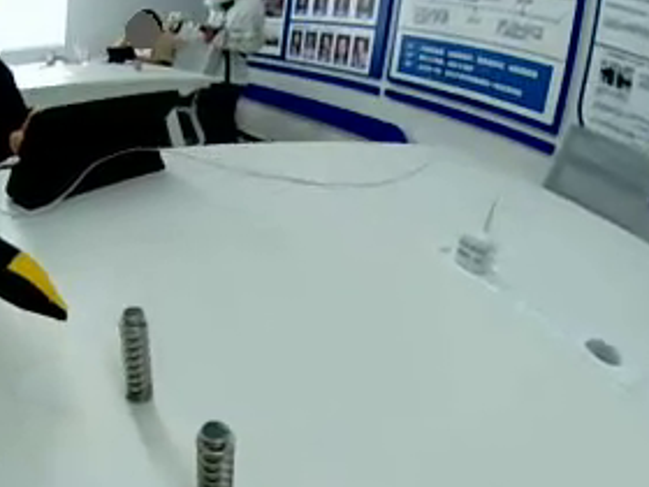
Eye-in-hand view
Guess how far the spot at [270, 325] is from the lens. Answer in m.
approximately 0.351m

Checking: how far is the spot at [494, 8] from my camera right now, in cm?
approximately 221.2cm

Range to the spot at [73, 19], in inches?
approximately 141.2in

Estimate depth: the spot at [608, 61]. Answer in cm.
approximately 179.4cm

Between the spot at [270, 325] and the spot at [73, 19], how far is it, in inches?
approximately 173.1in

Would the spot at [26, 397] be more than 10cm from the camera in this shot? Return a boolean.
true

